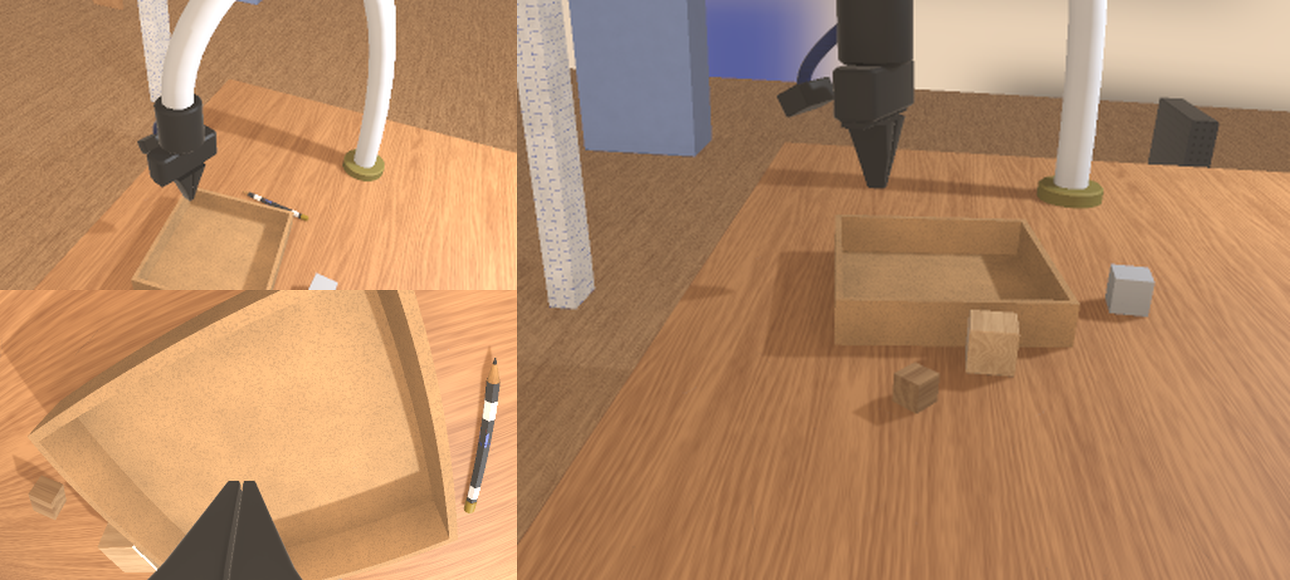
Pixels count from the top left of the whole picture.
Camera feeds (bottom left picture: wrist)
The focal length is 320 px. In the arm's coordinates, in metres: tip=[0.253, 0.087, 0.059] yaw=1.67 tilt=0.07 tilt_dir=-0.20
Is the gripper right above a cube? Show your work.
Cube: at (48, 497)
Spot straight below the gripper: (260, 364)
Offset right in the picture ≈ -0.187 m
Offset up in the picture ≈ -0.107 m
Picture right, in the arm's axes = (cos(yaw), sin(yaw)) = (cos(1.67), sin(1.67)) = (-0.099, 0.995)
Picture up, in the arm's axes = (-sin(yaw), cos(yaw)) = (-0.995, -0.099)
Move = offset right · picture right + offset up · picture up = -0.187 · (-0.099, 0.995) + (-0.107) · (-0.995, -0.099) = (0.125, -0.175) m
New position = tip + move = (0.253, 0.087) + (0.125, -0.175) = (0.378, -0.088) m
Distance to move = √(0.125² + (-0.175)²) = 0.215 m
Lined up (within 0.02 m)? 0.215 ≥ 0.02, so no
